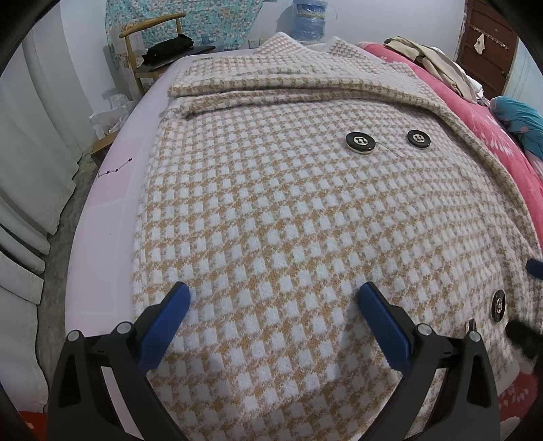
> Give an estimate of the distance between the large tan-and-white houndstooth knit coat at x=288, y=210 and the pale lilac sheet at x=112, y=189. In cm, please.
16.4 cm
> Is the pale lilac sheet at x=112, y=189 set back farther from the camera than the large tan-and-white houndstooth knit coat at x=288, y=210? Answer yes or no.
yes
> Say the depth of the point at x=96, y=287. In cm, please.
11.1 cm
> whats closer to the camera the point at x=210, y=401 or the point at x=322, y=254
the point at x=210, y=401
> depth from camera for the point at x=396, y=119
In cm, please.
17.9 cm
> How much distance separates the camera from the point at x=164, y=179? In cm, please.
13.9 cm
